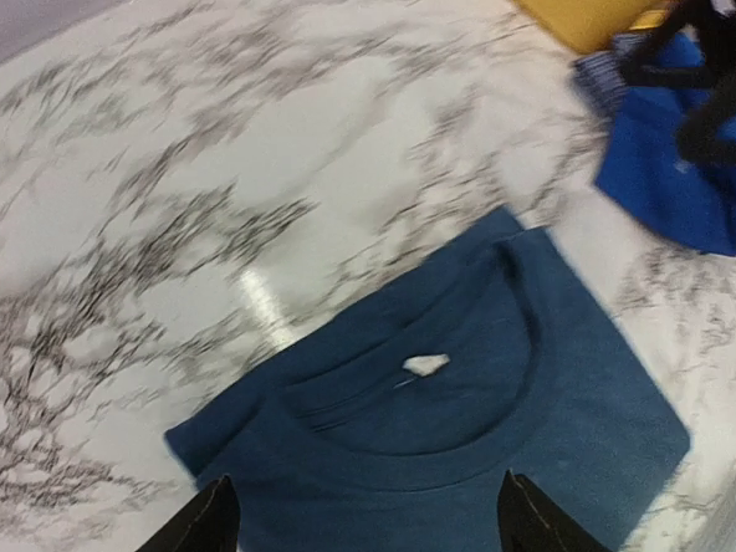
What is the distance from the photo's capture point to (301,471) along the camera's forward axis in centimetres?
18.9

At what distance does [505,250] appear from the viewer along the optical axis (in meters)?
0.258

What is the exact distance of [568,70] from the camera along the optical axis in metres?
0.380

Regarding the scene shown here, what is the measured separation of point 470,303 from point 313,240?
0.103 meters

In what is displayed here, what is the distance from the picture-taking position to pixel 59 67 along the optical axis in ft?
0.917

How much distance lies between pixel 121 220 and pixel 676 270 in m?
0.446

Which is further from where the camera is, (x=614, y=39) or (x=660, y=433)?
(x=614, y=39)

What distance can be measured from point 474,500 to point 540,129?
11.70 inches

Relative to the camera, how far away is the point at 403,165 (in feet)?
0.954

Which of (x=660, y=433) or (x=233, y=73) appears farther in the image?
(x=233, y=73)

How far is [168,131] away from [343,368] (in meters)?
0.211

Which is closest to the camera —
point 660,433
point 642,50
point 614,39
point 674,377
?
point 642,50

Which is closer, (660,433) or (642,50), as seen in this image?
(642,50)

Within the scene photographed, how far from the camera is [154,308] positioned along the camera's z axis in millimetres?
227

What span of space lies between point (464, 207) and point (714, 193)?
0.252 metres

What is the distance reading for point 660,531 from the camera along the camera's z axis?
0.730 feet

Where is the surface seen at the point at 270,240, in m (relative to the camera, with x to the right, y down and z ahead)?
(-0.060, -0.022, 0.254)

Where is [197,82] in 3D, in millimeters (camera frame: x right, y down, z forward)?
(-135, -154, 291)

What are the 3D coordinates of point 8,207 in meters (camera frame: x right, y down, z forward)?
(-0.266, -0.053, 0.229)

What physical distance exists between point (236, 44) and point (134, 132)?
0.120 metres

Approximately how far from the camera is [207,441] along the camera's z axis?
0.193 m

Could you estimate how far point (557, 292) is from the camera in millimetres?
255

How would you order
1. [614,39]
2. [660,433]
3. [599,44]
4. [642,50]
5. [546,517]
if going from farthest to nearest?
[599,44] → [614,39] → [660,433] → [642,50] → [546,517]
